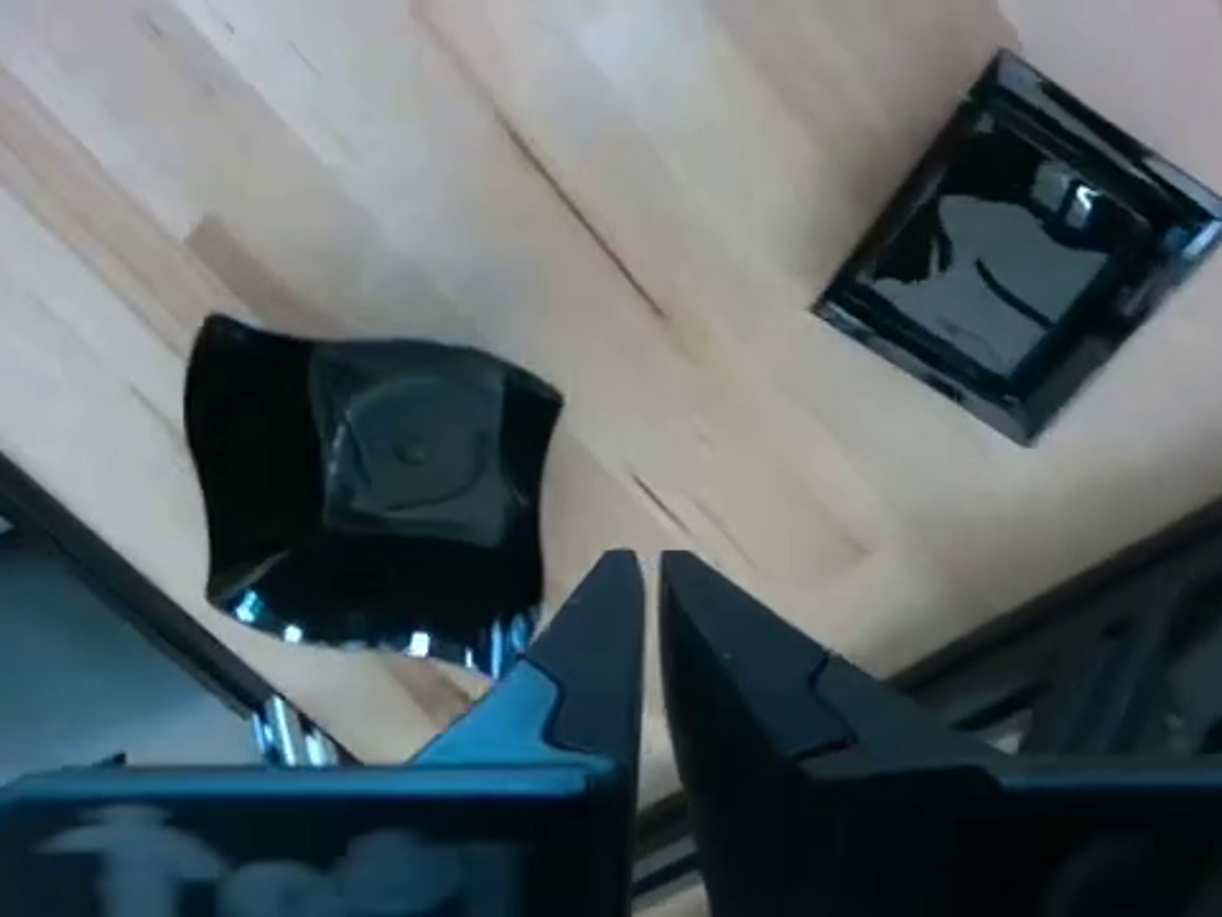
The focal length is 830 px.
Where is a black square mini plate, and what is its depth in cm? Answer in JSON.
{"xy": [1029, 250], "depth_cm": 17.4}
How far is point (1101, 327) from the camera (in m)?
0.177
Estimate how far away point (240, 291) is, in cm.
21.6
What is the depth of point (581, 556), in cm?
23.5
